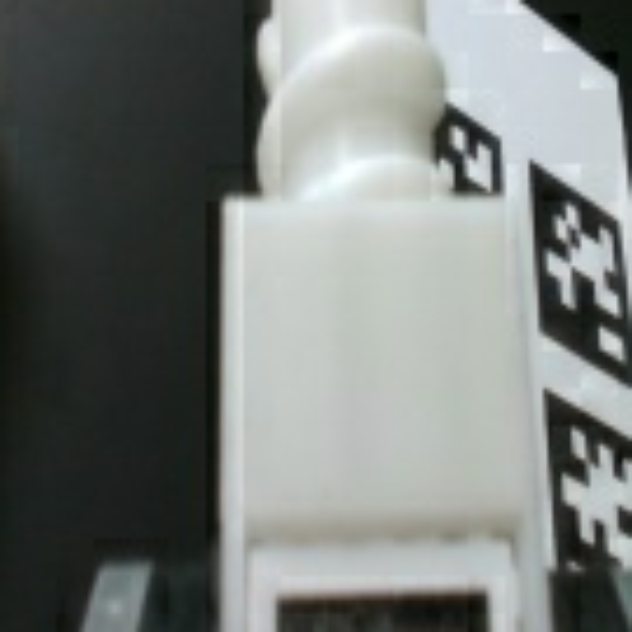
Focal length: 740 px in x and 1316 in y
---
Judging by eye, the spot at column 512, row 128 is 306mm from the camera.
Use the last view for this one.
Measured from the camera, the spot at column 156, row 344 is 209mm away.
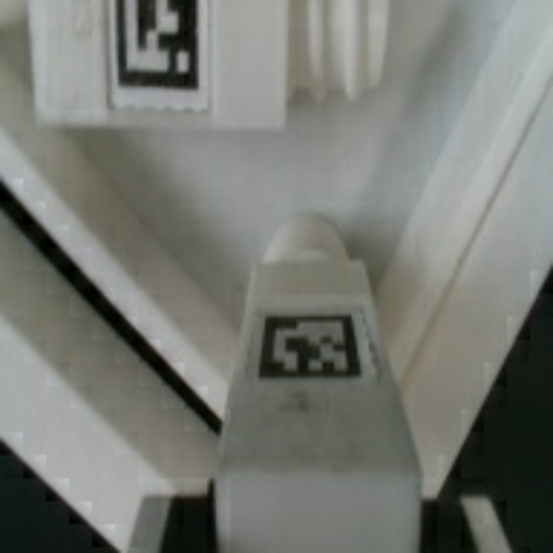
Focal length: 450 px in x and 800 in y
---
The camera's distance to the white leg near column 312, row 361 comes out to 84mm.
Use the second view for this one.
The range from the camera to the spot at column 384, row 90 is 147mm.
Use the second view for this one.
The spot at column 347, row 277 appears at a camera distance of 105mm.
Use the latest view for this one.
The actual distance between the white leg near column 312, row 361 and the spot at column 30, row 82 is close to 111mm.
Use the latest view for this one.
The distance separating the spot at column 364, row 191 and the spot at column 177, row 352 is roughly 68mm.
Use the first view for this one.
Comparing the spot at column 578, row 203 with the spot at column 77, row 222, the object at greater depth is the spot at column 578, row 203.
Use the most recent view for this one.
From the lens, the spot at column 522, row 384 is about 165mm away.
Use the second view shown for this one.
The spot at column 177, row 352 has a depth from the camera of 133mm.
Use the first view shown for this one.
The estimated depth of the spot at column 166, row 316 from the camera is 213mm.
